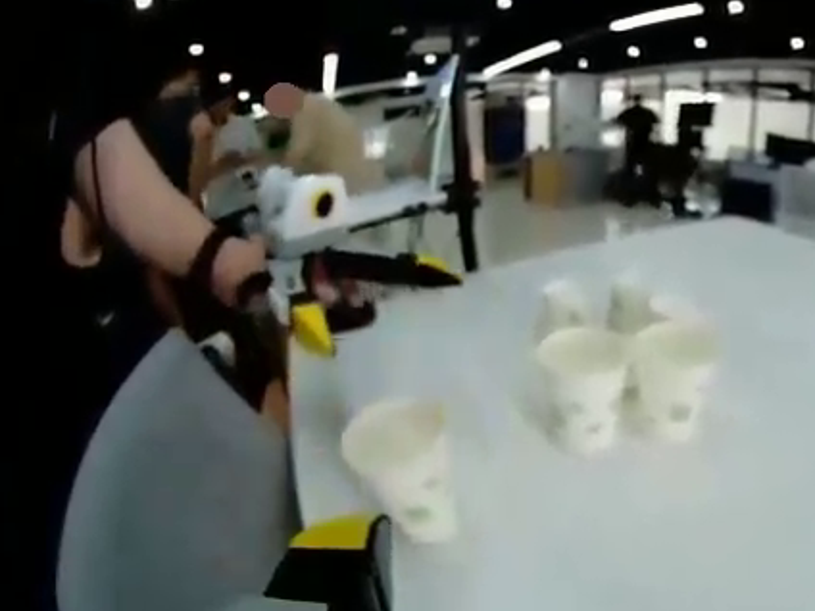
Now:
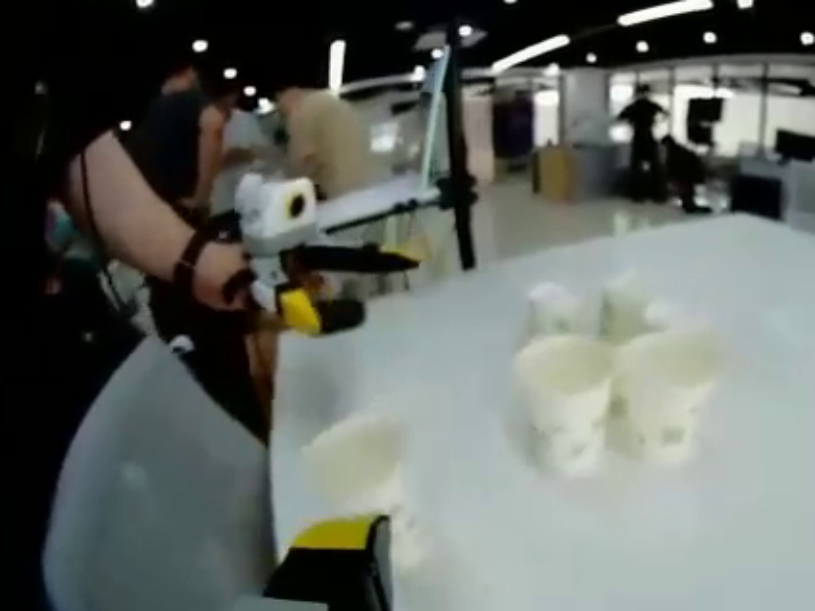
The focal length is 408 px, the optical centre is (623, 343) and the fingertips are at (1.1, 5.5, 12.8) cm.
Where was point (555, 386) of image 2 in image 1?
[574, 370]
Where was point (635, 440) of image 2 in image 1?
[647, 421]
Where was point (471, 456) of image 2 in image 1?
[494, 438]
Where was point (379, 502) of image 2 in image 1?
[413, 477]
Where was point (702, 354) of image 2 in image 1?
[704, 345]
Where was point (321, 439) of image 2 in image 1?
[353, 421]
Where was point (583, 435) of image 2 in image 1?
[599, 416]
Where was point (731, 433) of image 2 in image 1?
[732, 417]
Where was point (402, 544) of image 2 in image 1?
[434, 518]
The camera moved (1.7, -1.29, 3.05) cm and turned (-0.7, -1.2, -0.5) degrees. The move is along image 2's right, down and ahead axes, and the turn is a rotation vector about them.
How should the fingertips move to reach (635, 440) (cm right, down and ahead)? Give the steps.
Same point in image 1: (647, 421)
Lens distortion: small
Without the rotation = (647, 421) rotated by (0.7, 1.2, 0.5) degrees = (655, 416)
Disparity in y = 416 − 440 = -24 px
Pixels from centre = 416 − 343 = 73 px
Depth = (focal length × move down − pixels from centre × move ahead) ÷ disparity = (408 × (-1.29) − 73 × 3.05) ÷ (-24) = (-526.32 − 222.65) ÷ (-24) = -748.97 ÷ (-24) = 31.2 cm
Right of the camera ≈ 0.9 cm
Down from the camera ≈ 7.6 cm
Offset = (right, down, depth) − fingertips = (0.9, 7.6, 31.2) − (1.1, 5.5, 12.8) = (-0.2, 2.1, 18.4) cm
Would closing now pinch that exact spot? no
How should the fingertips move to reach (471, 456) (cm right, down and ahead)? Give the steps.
Same point in image 1: (494, 438)
Lens distortion: too large to triangulate
Depth ≈ 31.1 cm
Right of the camera ≈ -12.5 cm
Down from the camera ≈ 9.3 cm
Offset = (right, down, depth) − fingertips = (-12.5, 9.3, 31.1) − (1.1, 5.5, 12.8) = (-13.6, 3.8, 18.3) cm
Would closing now pinch that exact spot? no
